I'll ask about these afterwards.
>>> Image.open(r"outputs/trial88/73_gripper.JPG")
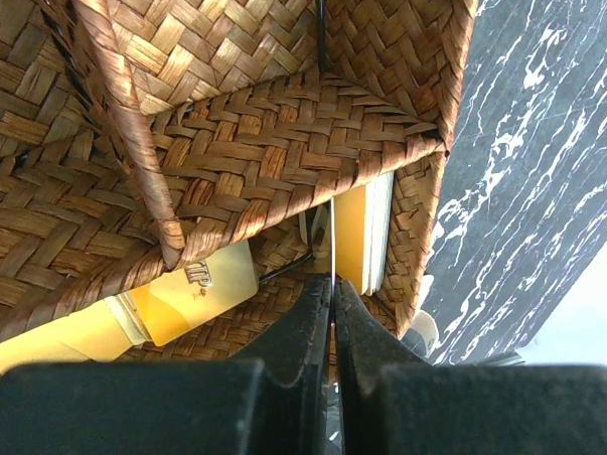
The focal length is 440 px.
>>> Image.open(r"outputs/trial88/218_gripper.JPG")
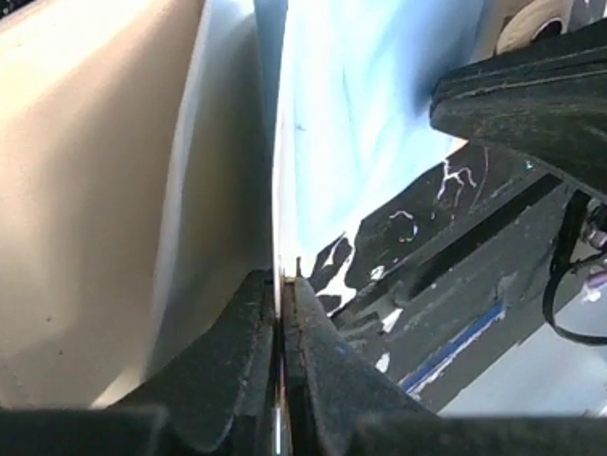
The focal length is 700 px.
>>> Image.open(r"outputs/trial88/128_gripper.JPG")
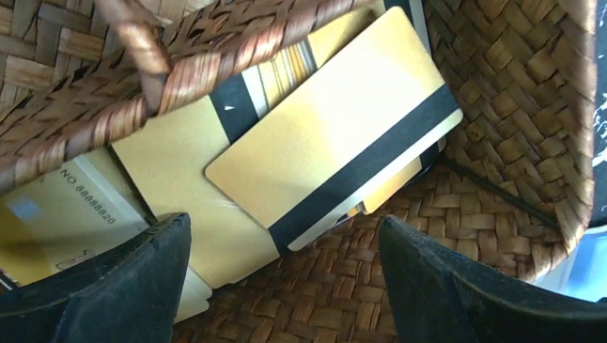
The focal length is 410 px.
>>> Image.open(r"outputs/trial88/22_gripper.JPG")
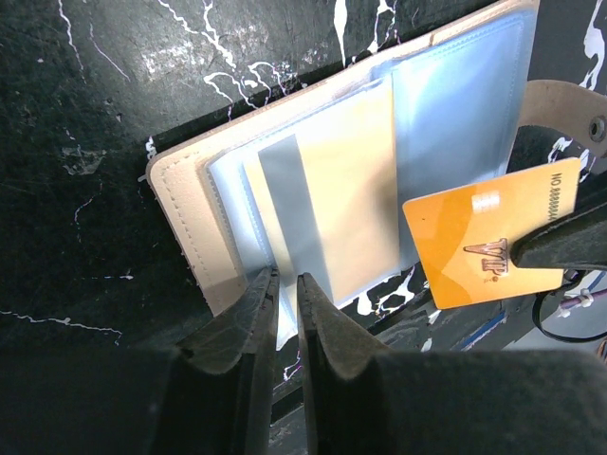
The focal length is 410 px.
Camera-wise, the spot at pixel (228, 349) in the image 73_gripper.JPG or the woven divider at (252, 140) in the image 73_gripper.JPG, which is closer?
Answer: woven divider at (252, 140) in the image 73_gripper.JPG
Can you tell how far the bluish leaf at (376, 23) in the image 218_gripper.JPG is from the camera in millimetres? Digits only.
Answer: 156
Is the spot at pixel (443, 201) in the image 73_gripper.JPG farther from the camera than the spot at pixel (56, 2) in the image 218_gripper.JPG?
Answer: yes
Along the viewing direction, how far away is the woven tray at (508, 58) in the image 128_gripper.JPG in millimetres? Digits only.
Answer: 127
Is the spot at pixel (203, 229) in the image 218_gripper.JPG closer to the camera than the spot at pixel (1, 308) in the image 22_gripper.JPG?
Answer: no
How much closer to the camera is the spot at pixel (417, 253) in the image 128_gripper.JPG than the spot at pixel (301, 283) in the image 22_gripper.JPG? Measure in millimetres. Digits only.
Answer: 30
